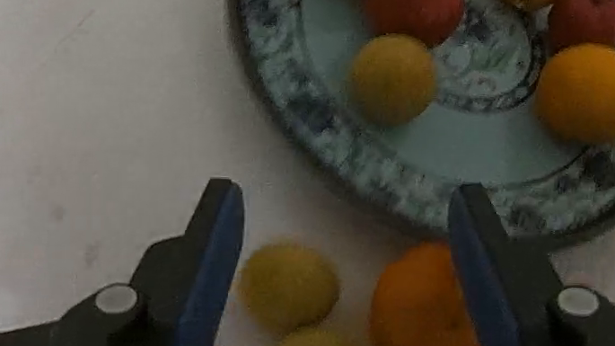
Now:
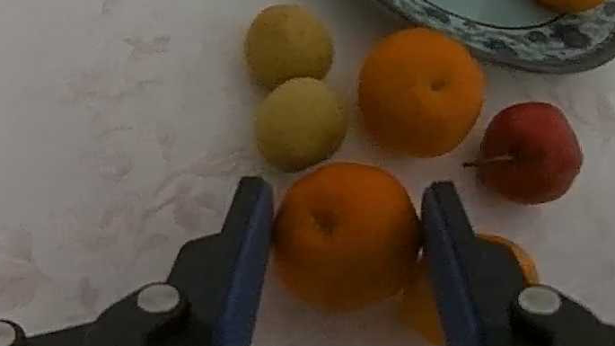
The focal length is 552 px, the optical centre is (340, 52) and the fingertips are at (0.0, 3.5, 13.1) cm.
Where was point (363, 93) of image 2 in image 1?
[377, 337]
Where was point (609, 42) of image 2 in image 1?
out of view
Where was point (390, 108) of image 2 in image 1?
out of view
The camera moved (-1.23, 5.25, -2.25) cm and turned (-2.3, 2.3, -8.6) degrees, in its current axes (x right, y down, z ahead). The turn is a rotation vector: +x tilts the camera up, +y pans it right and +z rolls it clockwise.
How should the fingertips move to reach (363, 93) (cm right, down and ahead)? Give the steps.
In image 1: (377, 337)
Lens distortion: too large to triangulate
Estimated depth ≈ 14.7 cm
Right of the camera = (x - centre x) · depth / focal length = (363 - 340) · 14.7 / 552 = 0.6 cm
Down from the camera = (y - centre y) · depth / focal length = (93 - 52) · 14.7 / 552 = 1.1 cm
Offset = (right, down, depth) - fingertips = (0.6, 1.1, 14.7) - (0.0, 3.5, 13.1) = (0.6, -2.4, 1.6) cm
Would closing now pinch that exact spot? no
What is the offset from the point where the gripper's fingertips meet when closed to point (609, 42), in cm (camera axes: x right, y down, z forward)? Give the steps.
In image 1: out of view, so can't triangulate
Estimated depth ≈ 19.4 cm
Right of the camera ≈ 10.3 cm
Down from the camera ≈ -0.4 cm
Offset = (right, down, depth) - fingertips = (10.3, -0.4, 19.4) - (0.0, 3.5, 13.1) = (10.3, -3.9, 6.3) cm
Would closing now pinch that exact spot? no
